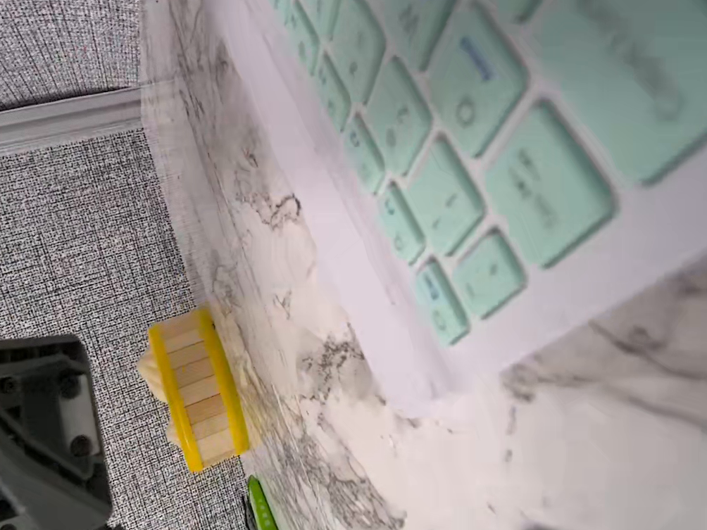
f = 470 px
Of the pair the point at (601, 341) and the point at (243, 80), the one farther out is the point at (243, 80).
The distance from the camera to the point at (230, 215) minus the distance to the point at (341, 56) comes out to one hundred twenty millimetres.
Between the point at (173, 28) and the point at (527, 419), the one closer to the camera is the point at (527, 419).
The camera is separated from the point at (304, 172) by one hundred thirty millimetres.
